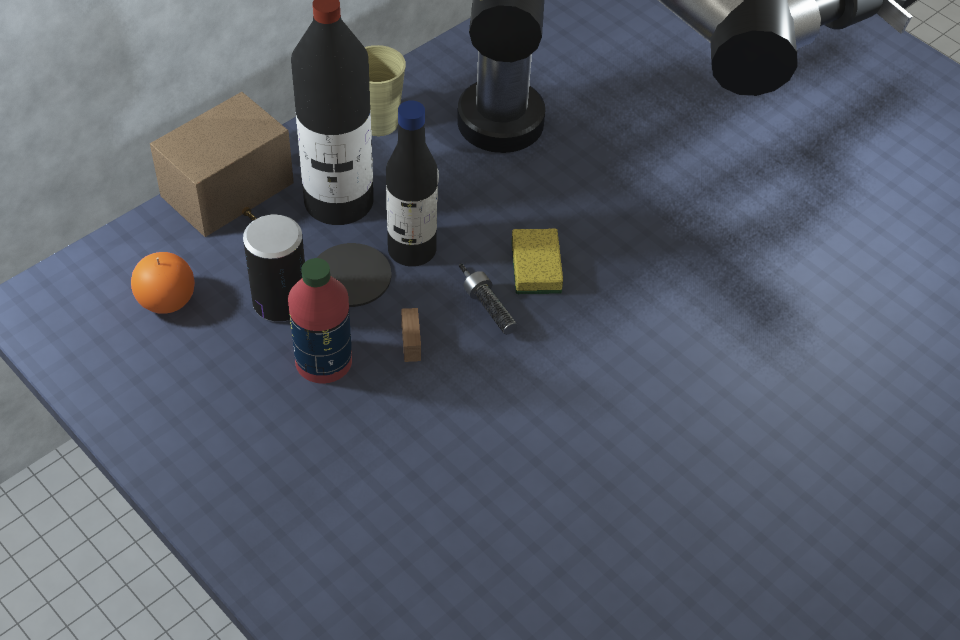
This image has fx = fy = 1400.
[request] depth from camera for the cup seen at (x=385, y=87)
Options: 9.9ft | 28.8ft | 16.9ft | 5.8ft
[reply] 5.8ft
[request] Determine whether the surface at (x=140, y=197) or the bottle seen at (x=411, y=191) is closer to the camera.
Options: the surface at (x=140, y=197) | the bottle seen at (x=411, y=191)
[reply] the bottle seen at (x=411, y=191)
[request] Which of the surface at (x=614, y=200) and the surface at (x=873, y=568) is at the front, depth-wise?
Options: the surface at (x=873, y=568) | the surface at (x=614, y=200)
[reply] the surface at (x=873, y=568)
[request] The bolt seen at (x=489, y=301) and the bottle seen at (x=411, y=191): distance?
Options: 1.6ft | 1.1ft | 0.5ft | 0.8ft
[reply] 0.5ft
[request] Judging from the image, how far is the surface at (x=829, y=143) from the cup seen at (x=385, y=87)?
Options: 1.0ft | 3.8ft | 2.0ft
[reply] 2.0ft
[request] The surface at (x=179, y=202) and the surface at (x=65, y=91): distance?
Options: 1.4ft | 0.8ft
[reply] 1.4ft
